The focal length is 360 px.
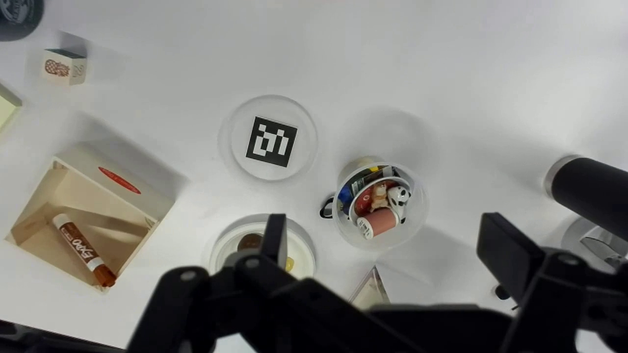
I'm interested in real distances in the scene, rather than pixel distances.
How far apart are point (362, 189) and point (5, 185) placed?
1.507 ft

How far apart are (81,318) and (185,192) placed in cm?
27.1

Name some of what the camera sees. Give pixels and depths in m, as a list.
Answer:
- round translucent plastic lid (271, 139): 0.468 m
- Expo marker (83, 247): 0.450 m
- reddish roll (381, 222): 0.433 m

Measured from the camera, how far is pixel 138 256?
20.20 inches

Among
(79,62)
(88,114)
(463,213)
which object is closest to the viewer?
(79,62)

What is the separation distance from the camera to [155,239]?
505 mm

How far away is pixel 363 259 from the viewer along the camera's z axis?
543 mm

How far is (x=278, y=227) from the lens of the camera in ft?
0.46

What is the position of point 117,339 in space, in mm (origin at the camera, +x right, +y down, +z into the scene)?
(-312, 251, 563)

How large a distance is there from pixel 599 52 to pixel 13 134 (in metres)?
0.74

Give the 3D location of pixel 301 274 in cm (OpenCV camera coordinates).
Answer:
(-2.2, 14.2, 53.7)

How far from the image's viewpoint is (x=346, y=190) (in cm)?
45.1

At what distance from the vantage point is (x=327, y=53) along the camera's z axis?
436mm

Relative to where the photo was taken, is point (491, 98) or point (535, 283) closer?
point (535, 283)

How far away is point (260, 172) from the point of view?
18.99 inches

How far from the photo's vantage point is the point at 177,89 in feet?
1.44

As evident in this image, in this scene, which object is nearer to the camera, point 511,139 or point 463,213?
point 511,139

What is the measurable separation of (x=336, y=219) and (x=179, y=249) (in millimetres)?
236
